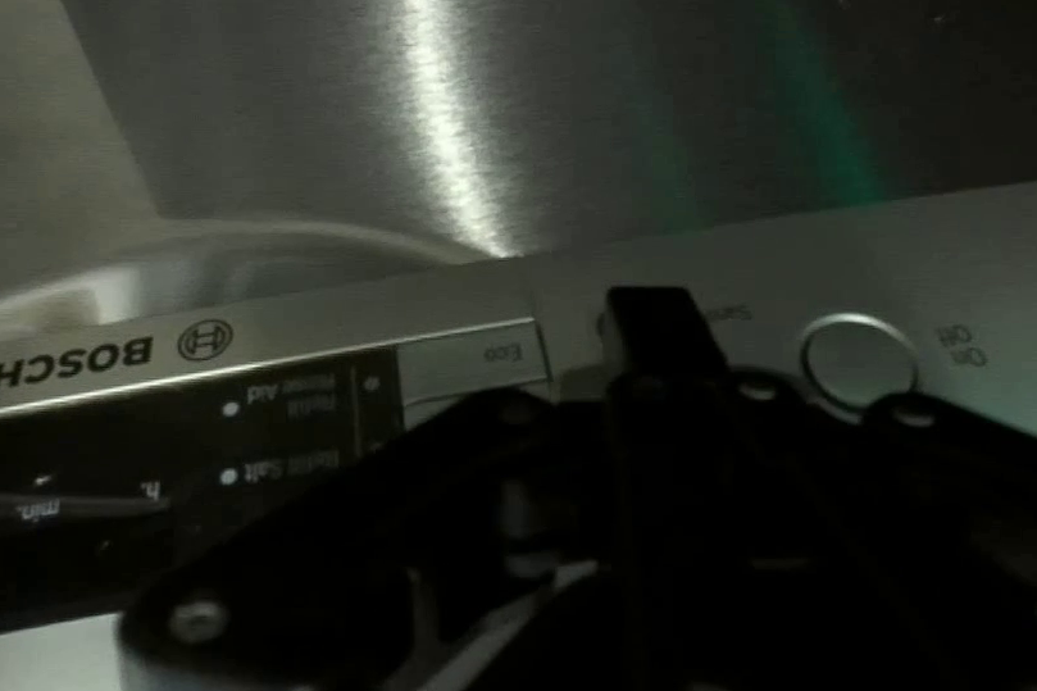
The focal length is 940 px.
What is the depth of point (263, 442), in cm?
17.8
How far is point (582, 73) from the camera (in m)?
0.295
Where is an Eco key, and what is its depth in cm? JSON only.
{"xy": [468, 360], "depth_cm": 18.5}
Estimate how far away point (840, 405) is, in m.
0.169
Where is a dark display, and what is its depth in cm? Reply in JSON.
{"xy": [95, 492], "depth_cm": 17.6}
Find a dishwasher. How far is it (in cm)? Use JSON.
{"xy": [263, 17], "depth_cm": 35.4}
